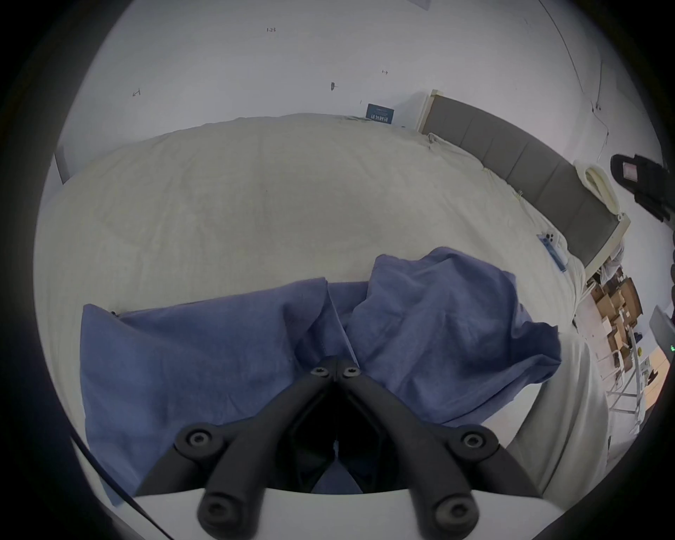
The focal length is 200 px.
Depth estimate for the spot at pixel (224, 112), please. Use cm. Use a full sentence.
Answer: The camera sees the spot at pixel (224, 112) at a depth of 63 cm.
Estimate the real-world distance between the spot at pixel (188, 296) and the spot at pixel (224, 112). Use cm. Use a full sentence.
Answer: The distance from the spot at pixel (188, 296) to the spot at pixel (224, 112) is 99 cm.
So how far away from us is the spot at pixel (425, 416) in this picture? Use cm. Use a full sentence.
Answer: In this image, the depth of the spot at pixel (425, 416) is roughly 11 cm.
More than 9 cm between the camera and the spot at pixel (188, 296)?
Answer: yes
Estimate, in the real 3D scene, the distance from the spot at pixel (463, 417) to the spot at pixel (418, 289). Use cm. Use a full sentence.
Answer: The Euclidean distance from the spot at pixel (463, 417) to the spot at pixel (418, 289) measures 12 cm.
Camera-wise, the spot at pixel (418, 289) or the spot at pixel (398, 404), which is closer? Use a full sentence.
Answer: Of the spot at pixel (418, 289) and the spot at pixel (398, 404), the shallower in depth is the spot at pixel (398, 404).
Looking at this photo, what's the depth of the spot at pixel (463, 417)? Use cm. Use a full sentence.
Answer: Relative to the camera, the spot at pixel (463, 417) sits at a depth of 11 cm.
